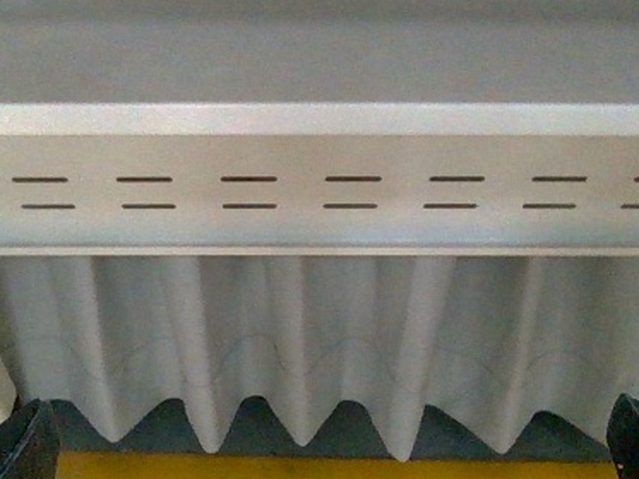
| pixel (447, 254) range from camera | 59cm |
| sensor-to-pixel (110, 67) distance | 41cm |
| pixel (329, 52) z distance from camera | 45cm |
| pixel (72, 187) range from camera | 54cm |
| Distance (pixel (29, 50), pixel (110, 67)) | 7cm |
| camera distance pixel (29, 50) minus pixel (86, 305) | -24cm |
